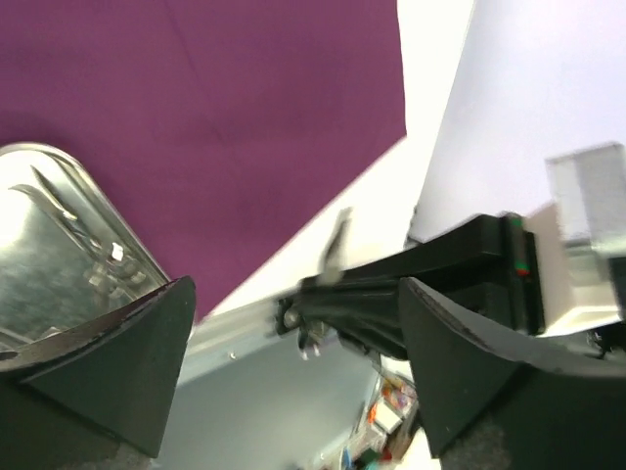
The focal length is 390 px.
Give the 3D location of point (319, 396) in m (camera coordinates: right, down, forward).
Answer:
(0.017, 0.318, 0.780)

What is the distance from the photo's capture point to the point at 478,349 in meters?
0.081

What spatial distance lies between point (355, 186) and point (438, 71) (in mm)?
245

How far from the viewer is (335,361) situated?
30.31 inches

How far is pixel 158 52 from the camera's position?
312 millimetres

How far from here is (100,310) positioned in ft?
1.190

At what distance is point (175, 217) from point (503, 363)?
358 millimetres

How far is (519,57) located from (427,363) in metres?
0.715

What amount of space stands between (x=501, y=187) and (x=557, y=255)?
1.986ft

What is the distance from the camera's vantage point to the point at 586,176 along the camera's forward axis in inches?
5.43

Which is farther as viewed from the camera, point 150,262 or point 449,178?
point 449,178

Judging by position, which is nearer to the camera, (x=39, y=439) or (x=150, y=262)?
(x=39, y=439)

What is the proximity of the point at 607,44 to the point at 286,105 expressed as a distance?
51.1 centimetres

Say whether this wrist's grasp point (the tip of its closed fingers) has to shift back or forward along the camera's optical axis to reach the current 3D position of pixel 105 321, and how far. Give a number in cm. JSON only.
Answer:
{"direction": "back", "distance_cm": 5.2}

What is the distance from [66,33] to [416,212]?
0.706m

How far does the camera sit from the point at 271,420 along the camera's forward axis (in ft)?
2.235

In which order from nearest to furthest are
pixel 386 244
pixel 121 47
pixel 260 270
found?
1. pixel 121 47
2. pixel 260 270
3. pixel 386 244

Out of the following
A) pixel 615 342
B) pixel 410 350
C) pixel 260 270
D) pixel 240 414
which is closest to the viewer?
pixel 410 350

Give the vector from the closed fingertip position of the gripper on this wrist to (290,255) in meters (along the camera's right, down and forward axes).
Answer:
(-0.024, 0.005, 0.386)

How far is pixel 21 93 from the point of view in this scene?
0.259 metres

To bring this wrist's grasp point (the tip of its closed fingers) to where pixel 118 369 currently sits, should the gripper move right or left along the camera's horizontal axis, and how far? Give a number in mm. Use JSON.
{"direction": "left", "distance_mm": 41}

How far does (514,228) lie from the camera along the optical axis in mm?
184

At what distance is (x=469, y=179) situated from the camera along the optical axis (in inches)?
29.52

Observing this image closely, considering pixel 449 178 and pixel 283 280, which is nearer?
pixel 283 280

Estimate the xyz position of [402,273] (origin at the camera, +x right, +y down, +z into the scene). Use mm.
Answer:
(51, 19, 214)

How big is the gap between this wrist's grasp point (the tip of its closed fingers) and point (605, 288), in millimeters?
121

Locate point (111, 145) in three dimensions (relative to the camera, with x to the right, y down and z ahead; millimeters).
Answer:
(-164, -77, 314)
